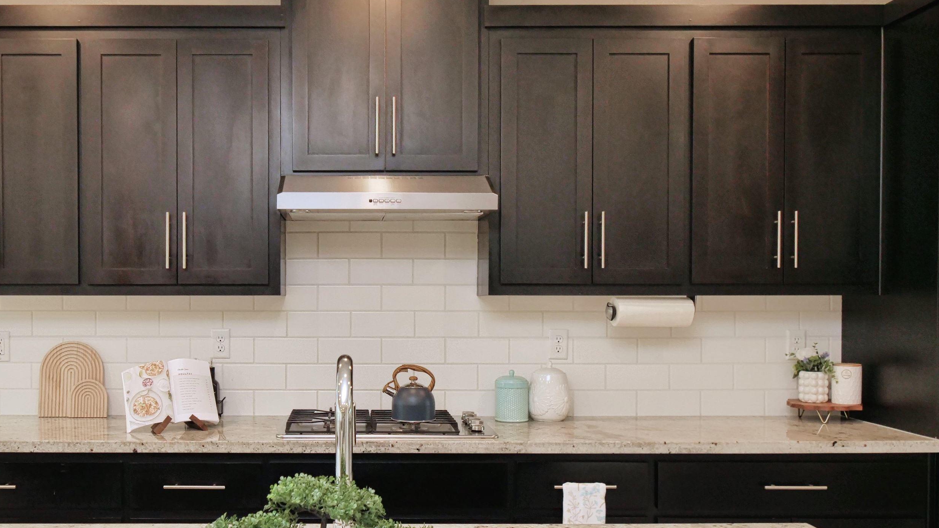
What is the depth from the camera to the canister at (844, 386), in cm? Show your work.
Opposite edges: (846, 362), (846, 405)
Real span parallel to the image plane ~ 16.1 cm
Span in the image = 405 - 362 = 43 px
Focal length ~ 940 px
Depth = focal length * real span / span in the image = 940 * 16.1 / 43 = 352.0 cm
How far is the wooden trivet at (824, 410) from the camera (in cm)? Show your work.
Opposite edges: (786, 403), (862, 409)
Real span parallel to the image plane ~ 29.2 cm
Span in the image = sqrt((862 - 786)**2 + (409 - 403)**2) = 76 px
Depth = focal length * real span / span in the image = 940 * 29.2 / 76 = 361.2 cm
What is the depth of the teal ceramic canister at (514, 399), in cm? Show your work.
Opposite edges: (512, 369), (512, 422)
Real span parallel to the image plane ~ 20.5 cm
Span in the image = 422 - 369 = 53 px
Depth = focal length * real span / span in the image = 940 * 20.5 / 53 = 363.6 cm
